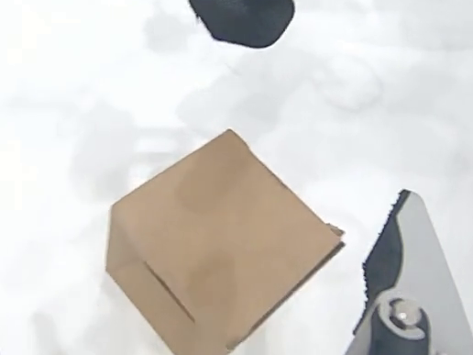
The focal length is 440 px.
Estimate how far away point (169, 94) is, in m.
0.348
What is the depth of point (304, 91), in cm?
37.7
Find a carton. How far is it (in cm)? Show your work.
Location: (217, 251)
Endpoints: (160, 172), (272, 312)
Span in the image = √((272 - 160)² + (312 - 172)²) = 179 px
Physical span ≈ 7.8 cm
Distance from the camera = focal length × physical span / span in the image = 440 × 7.8 / 179 = 19.2 cm
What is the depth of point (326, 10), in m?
0.444
